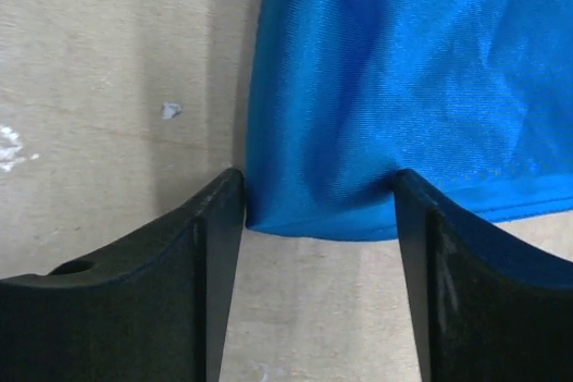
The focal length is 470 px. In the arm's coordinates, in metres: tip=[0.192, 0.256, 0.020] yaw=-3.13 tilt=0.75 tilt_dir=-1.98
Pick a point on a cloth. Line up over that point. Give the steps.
Cloth: pixel (518, 9)
Spot straight below the gripper: (318, 175)
Error right in the picture ≈ 0.082 m
Error up in the picture ≈ 0.052 m
Picture right, in the arm's axes = (cos(yaw), sin(yaw)) = (cos(-3.13), sin(-3.13)) = (-1.000, -0.012)
Picture up, in the arm's axes = (-sin(yaw), cos(yaw)) = (0.012, -1.000)
Move = error right × picture right + error up × picture up = 0.082 × (-1.000, -0.012) + 0.052 × (0.012, -1.000) = (-0.081, -0.053) m
New position = tip + move = (0.192, 0.256) + (-0.081, -0.053) = (0.111, 0.203) m
Distance to move = √((-0.081)² + (-0.053)²) = 0.097 m
Lined up to begin with (within 0.02 m)? 0.097 ≥ 0.02, so no
